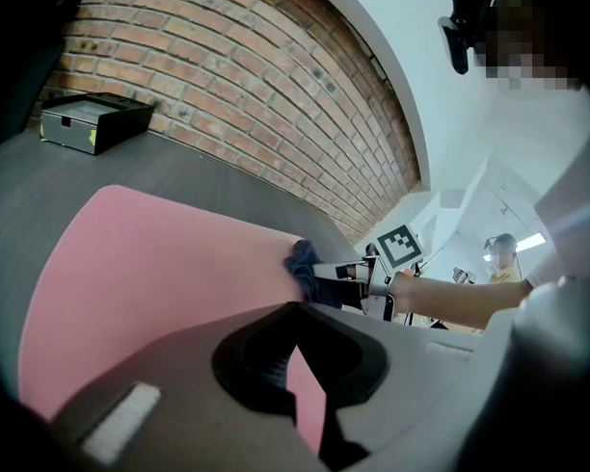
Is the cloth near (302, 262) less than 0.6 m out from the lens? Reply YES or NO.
YES
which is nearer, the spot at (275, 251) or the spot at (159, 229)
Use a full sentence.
Of the spot at (275, 251) and the spot at (159, 229), the shallower in depth is the spot at (159, 229).
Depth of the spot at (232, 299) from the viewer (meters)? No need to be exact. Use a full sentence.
The spot at (232, 299) appears at a camera distance of 0.16 m.
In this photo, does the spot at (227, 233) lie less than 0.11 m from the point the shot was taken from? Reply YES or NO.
NO
